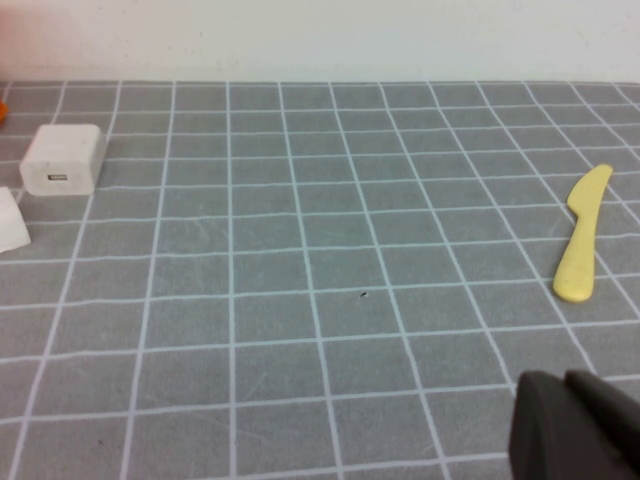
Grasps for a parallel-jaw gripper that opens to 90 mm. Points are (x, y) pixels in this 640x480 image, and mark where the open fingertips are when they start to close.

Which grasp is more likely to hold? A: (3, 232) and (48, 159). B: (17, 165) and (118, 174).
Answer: B

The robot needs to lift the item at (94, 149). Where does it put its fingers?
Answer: [[13, 164], [124, 168]]

